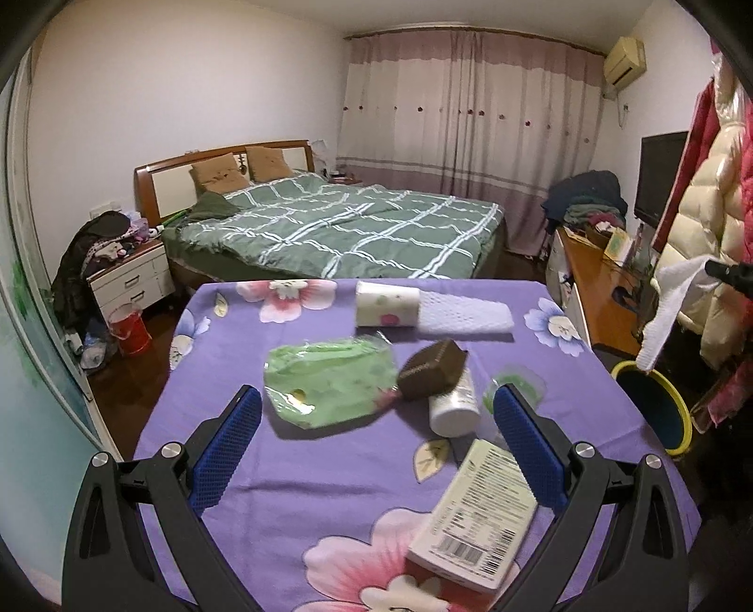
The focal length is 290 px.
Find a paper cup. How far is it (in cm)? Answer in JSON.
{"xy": [386, 303], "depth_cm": 38.2}
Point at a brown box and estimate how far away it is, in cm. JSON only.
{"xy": [433, 370], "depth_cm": 26.0}
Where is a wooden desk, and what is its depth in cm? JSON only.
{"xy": [598, 291], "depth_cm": 95.4}
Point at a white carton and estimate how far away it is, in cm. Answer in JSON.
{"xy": [475, 518], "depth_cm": 16.2}
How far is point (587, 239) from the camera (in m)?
1.59
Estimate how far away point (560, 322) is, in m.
0.42
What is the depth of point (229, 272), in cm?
124.0
